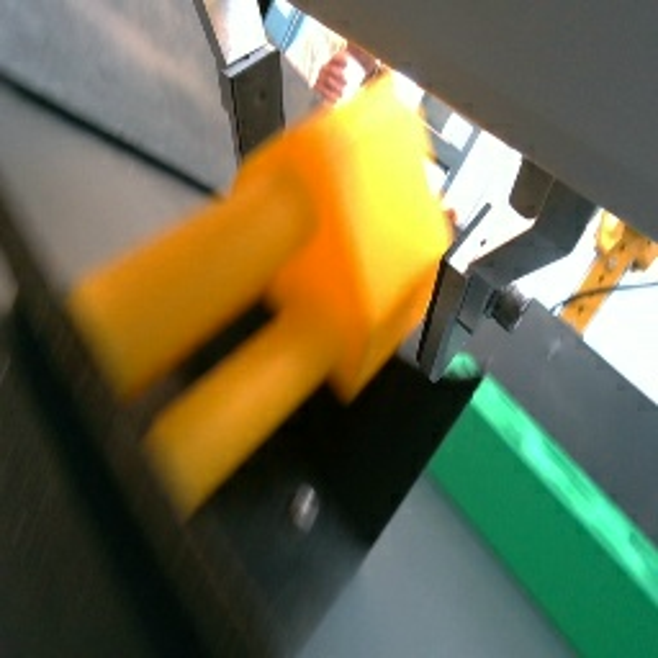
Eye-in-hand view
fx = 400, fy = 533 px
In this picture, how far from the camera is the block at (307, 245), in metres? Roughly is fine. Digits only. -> 0.11
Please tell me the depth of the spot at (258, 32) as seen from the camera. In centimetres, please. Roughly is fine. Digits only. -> 14
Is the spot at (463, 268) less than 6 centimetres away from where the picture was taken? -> No
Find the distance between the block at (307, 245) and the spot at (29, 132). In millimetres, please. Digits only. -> 206
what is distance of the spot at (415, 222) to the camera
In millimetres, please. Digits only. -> 120
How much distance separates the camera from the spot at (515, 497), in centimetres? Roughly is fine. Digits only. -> 25
